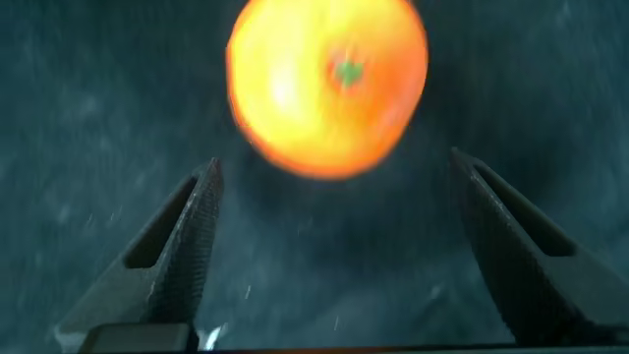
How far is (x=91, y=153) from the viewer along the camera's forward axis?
0.14m

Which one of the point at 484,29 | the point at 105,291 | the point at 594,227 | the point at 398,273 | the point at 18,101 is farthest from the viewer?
the point at 594,227

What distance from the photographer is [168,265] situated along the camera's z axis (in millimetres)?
79

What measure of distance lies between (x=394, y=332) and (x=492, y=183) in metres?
0.14

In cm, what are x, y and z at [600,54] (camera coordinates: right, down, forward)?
(16.6, -6.9, 17.8)

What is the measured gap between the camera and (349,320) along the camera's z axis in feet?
0.61

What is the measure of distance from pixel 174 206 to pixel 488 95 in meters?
0.17

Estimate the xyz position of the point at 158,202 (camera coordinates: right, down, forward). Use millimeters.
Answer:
(-70, 12, 147)

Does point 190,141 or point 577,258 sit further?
point 190,141

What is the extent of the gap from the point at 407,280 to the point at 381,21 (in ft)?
0.48

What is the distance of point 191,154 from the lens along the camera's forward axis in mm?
145

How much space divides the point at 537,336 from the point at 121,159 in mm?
158

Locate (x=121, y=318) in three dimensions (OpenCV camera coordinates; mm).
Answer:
(-39, 30, 66)

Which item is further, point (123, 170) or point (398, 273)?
point (398, 273)

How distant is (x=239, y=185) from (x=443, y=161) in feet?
0.36

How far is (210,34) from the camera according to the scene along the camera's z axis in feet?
0.44

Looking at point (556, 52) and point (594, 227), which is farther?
point (594, 227)

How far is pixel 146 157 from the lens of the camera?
5.55 inches

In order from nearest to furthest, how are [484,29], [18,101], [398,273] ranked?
[18,101] → [484,29] → [398,273]

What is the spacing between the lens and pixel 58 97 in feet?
0.42

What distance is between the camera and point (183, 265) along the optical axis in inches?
3.45

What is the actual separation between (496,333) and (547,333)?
0.592 ft

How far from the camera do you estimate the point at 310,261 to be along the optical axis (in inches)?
6.77
